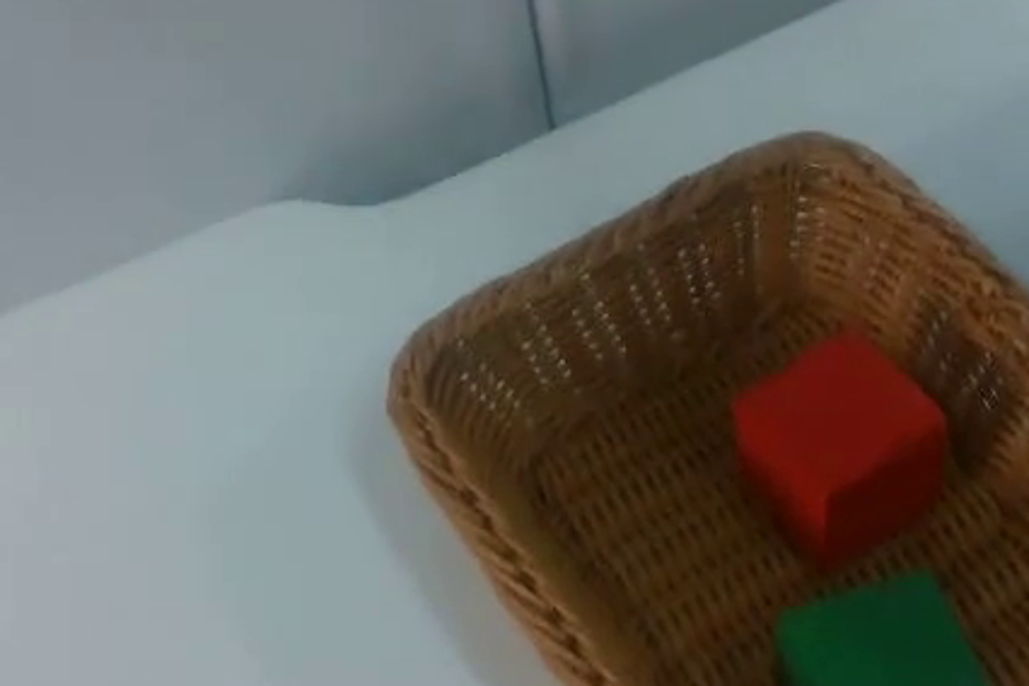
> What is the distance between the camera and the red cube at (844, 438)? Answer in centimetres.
In this image, the depth of the red cube at (844, 438) is roughly 46.1cm.
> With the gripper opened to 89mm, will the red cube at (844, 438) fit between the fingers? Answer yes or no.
Yes.
